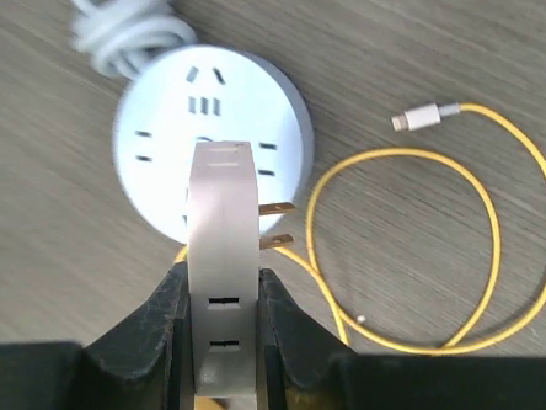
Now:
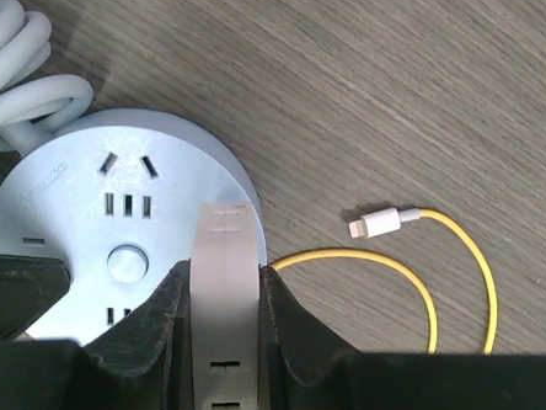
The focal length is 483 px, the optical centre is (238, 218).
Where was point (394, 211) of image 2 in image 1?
[433, 106]
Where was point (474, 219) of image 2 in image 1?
[519, 111]
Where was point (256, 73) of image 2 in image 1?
[310, 9]
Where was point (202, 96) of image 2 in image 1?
[272, 33]
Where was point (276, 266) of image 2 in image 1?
[337, 167]
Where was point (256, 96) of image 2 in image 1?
[311, 27]
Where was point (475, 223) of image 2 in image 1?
[521, 114]
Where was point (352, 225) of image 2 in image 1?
[395, 121]
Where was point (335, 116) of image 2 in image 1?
[374, 33]
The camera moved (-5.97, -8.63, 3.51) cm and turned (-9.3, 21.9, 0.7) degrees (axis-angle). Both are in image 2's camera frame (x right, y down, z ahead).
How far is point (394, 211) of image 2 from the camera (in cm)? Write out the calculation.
Match in image 1: (433, 106)
Lens distortion: small
With the camera's turn undone = (433, 106) rotated by (9.3, -21.9, -0.7) degrees = (241, 29)
Disparity in y = 29 - 211 = -182 px
Pixels from centre = 29 - 218 = -189 px
Depth = (focal length * move down - pixels from centre * move ahead) / disparity = (483 * (-8.63) - (-189) * 3.51) / (-182) = (-4168.29 - (-663.39)) / (-182) = -3504.9 / (-182) = 19.3 cm
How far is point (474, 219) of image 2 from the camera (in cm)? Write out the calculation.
Match in image 1: (519, 111)
Lens distortion: small
With the camera's turn undone = (519, 111) rotated by (9.3, -21.9, -0.7) degrees = (314, 42)
Disparity in y = 42 - 219 = -177 px
Pixels from centre = 42 - 218 = -176 px
Depth = (focal length * move down - pixels from centre * move ahead) / disparity = (483 * (-8.63) - (-176) * 3.51) / (-177) = (-4168.29 - (-617.76)) / (-177) = -3550.53 / (-177) = 20.1 cm
